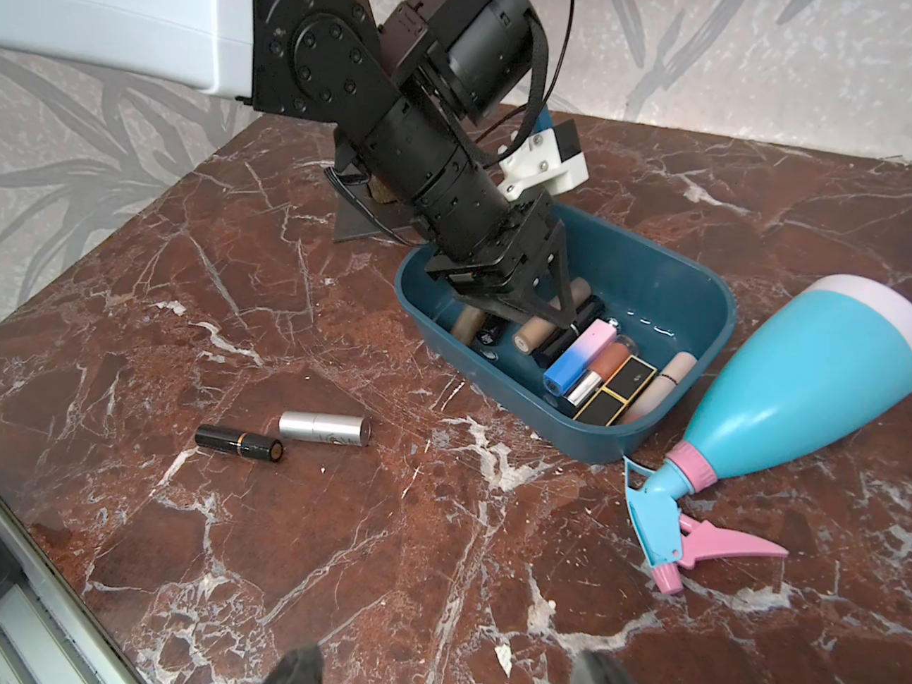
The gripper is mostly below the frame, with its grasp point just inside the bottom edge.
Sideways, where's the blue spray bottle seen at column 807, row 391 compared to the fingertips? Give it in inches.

Right by 8.4 inches.

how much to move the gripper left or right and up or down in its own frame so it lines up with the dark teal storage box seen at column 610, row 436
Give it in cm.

Right by 10.2 centimeters and down by 6.2 centimeters.

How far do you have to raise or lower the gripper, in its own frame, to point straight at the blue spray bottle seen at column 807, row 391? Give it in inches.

Down by 1.3 inches.

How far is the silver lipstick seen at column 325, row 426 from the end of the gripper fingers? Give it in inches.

12.4 inches.

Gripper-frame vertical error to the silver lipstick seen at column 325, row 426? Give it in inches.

Down by 4.2 inches.

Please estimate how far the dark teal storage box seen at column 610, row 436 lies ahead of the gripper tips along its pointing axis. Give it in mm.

192 millimeters.

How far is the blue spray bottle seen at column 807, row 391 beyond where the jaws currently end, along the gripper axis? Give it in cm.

19.3 centimeters.

